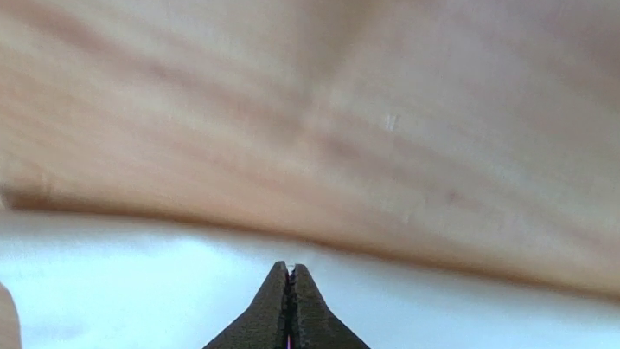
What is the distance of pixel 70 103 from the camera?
6.33 inches

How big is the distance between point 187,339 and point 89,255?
0.059 meters

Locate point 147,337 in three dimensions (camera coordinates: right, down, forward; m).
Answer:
(-0.071, 0.071, 0.239)

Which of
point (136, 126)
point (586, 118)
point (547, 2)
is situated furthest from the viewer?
point (136, 126)

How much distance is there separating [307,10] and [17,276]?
164 millimetres

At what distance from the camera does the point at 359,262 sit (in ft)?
0.654

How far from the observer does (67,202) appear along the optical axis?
196 mm

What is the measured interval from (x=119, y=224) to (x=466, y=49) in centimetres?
13.2

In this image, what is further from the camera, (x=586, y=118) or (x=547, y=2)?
(x=586, y=118)

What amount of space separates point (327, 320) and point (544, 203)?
0.095m

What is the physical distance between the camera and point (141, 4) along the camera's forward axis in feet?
0.442

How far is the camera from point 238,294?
212 mm

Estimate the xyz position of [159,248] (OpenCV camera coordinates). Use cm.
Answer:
(-5.4, 2.7, 19.9)

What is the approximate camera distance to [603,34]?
0.127m

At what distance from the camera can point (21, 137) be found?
174mm

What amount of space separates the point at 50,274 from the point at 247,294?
0.079m

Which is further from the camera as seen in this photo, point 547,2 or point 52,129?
point 52,129

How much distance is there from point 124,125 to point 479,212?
0.110 metres

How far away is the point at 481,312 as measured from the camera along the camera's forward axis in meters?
0.204

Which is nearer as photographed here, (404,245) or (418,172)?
(418,172)

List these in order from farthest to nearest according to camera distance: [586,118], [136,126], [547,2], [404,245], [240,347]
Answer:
1. [404,245]
2. [136,126]
3. [586,118]
4. [547,2]
5. [240,347]

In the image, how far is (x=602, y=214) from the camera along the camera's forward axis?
0.168 metres

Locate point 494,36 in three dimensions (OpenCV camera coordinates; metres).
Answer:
(0.042, -0.031, 0.130)
